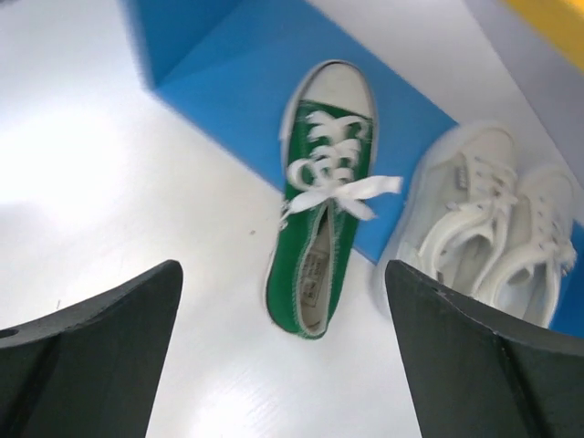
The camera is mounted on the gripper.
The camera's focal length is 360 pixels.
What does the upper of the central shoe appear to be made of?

Fabric, such as canvas

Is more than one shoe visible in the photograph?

Yes

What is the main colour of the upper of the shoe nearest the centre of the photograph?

Green

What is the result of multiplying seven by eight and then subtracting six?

Fifty

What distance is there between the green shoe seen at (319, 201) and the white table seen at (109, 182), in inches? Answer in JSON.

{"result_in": 7.6}

